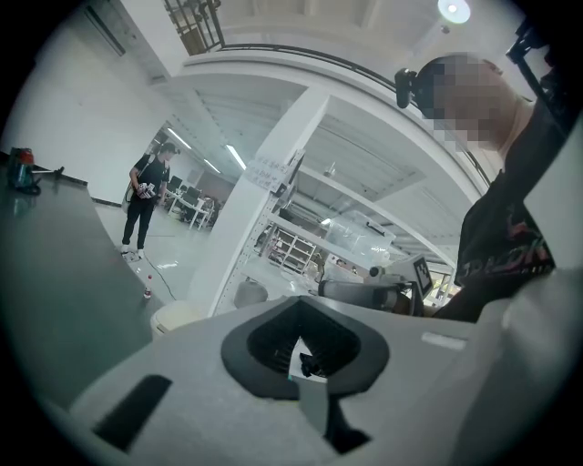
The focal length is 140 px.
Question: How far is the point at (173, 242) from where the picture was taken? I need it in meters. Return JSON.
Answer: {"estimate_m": 2.59}

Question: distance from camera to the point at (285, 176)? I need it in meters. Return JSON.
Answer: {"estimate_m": 0.88}

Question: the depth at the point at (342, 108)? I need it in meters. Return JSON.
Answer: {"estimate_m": 1.01}

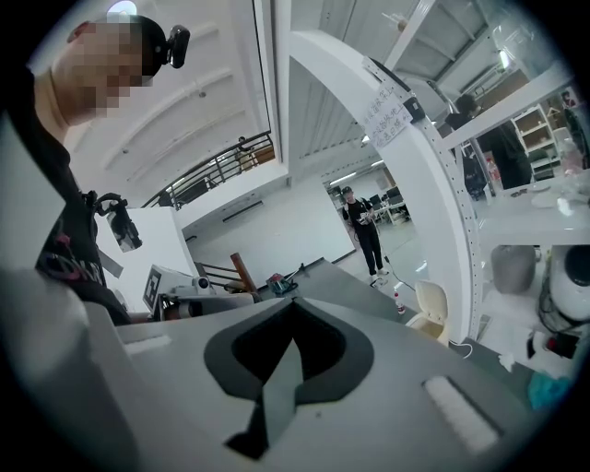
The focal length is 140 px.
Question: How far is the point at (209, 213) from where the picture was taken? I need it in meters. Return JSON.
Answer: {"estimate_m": 2.78}

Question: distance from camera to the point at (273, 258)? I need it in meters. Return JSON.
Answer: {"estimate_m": 4.06}

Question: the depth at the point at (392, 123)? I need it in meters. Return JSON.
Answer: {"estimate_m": 0.45}

